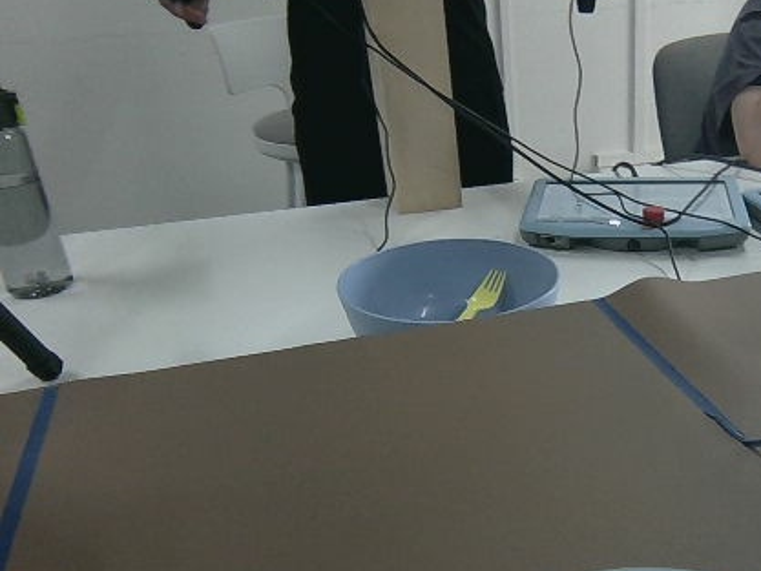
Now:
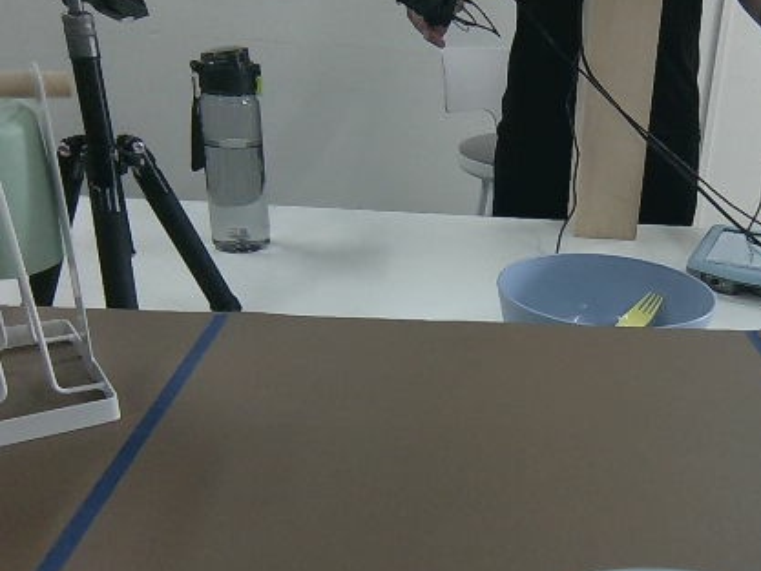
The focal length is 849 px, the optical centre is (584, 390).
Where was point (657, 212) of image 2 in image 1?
[478, 174]
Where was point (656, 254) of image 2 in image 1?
[486, 219]
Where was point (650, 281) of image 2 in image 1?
[489, 259]
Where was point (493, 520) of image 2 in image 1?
[399, 560]
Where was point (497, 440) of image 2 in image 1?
[381, 473]
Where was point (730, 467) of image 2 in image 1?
[610, 450]
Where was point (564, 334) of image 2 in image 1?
[420, 340]
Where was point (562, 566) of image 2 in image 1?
out of view
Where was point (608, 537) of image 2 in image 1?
[513, 550]
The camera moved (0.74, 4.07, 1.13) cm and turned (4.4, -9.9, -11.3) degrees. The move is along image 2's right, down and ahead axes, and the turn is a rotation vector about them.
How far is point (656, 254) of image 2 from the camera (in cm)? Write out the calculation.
Same point in image 1: (486, 219)
Lens distortion: small
Without the rotation = (486, 219) rotated by (-4.4, 9.9, 11.3) degrees = (661, 285)
Disparity in y = 285 - 254 = 31 px
Pixels from centre = 285 - 390 = -105 px
Depth = (focal length * move down - pixels from centre * move ahead) / disparity = (849 * 4.07 - (-105) * 1.13) / 31 = (3455.43 - (-118.65)) / 31 = 3574.08 / 31 = 115.3 cm
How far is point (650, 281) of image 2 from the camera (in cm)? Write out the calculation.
Same point in image 1: (489, 259)
Lens distortion: small
Without the rotation = (489, 259) rotated by (-4.4, 9.9, 11.3) degrees = (656, 324)
Disparity in y = 324 - 281 = 43 px
Pixels from centre = 324 - 390 = -66 px
Depth = (focal length * move down - pixels from centre * move ahead) / disparity = (849 * 4.07 - (-66) * 1.13) / 43 = (3455.43 - (-74.58)) / 43 = 3530.01 / 43 = 82.1 cm
